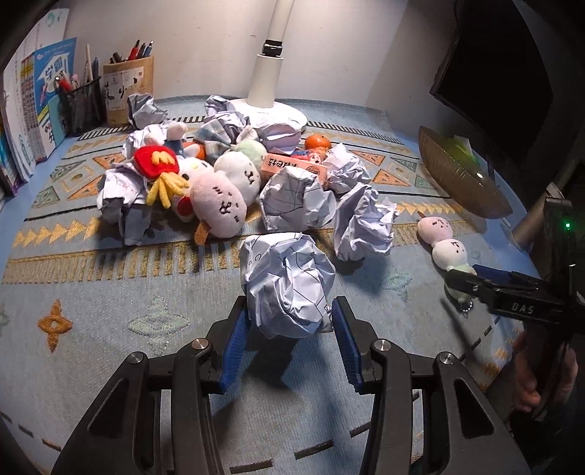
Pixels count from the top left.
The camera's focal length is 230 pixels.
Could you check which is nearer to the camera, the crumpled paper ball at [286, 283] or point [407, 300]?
The crumpled paper ball at [286, 283]
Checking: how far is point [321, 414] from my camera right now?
11.3 centimetres
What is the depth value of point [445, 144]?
38.9 centimetres
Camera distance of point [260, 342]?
13.7 centimetres
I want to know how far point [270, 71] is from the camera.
29.6 centimetres
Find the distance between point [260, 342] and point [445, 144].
54.1 centimetres
